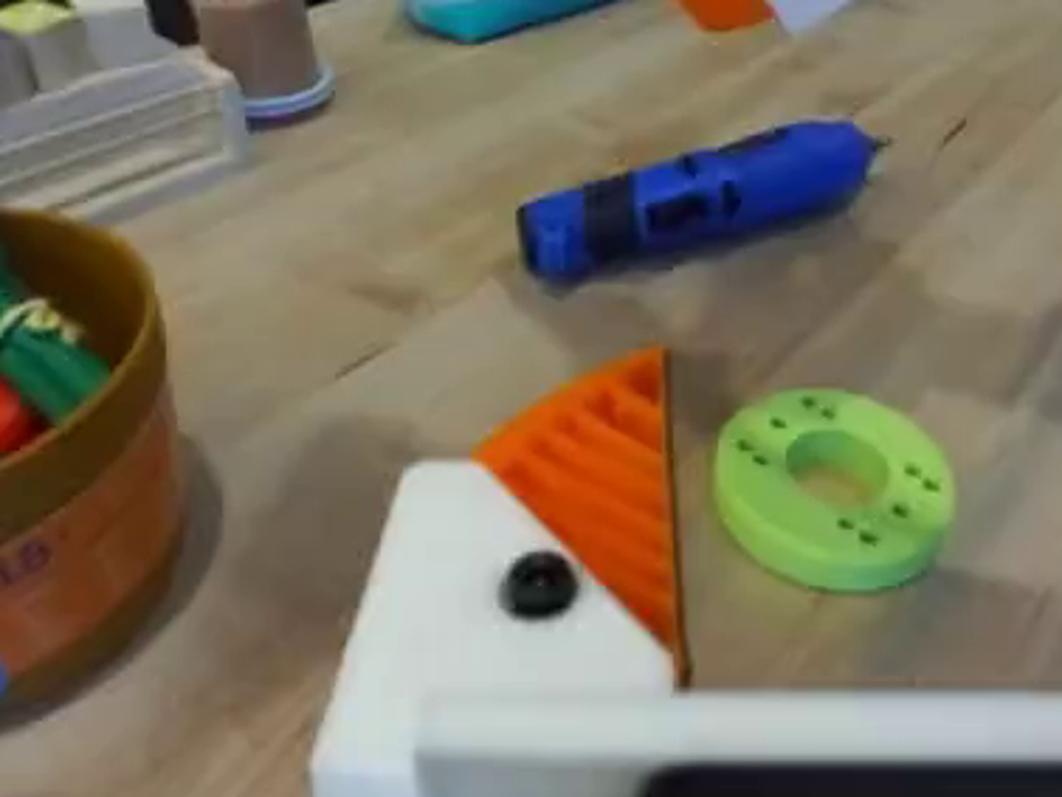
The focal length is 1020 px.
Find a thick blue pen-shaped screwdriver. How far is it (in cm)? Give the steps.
Position in the image: (776, 176)
Endpoints: (690, 153), (714, 239)
Size in the image = √((714 − 690)² + (239 − 153)²) = 89 px
Actual size ≈ 4.3 cm
Depth = focal length × actual size / size in the image = 1020 × 4.3 / 89 = 49.3 cm
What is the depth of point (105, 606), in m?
0.293
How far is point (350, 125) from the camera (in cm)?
58.7
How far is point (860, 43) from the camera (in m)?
0.747
